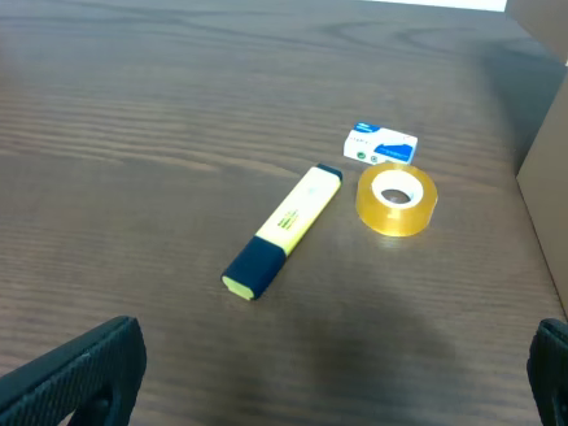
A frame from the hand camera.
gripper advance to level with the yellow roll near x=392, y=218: 6.8 inches
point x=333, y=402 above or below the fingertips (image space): below
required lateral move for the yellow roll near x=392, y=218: right
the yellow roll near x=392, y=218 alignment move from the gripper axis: right: 1.5 inches, then down: 2.7 inches
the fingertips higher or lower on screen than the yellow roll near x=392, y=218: lower
